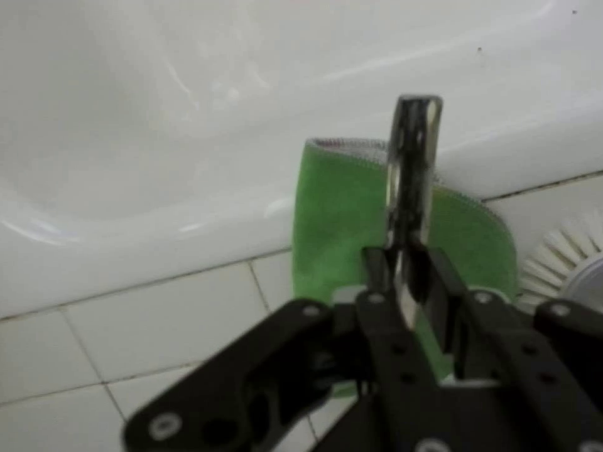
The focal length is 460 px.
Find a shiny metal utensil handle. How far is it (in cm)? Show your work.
Position in the image: (418, 108)
Edge pixels: (387, 208), (430, 212)
Span in pixels = sqrt((430 - 387)^2 + (212 - 208)^2) = 43 px
Real span ≈ 1.6 cm
Distance = focal length * real span / span in pixels = 460 * 1.6 / 43 = 17.1 cm
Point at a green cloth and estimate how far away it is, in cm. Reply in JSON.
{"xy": [340, 198], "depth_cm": 20.8}
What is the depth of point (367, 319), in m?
0.116
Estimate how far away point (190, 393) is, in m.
0.091
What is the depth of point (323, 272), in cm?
21.7
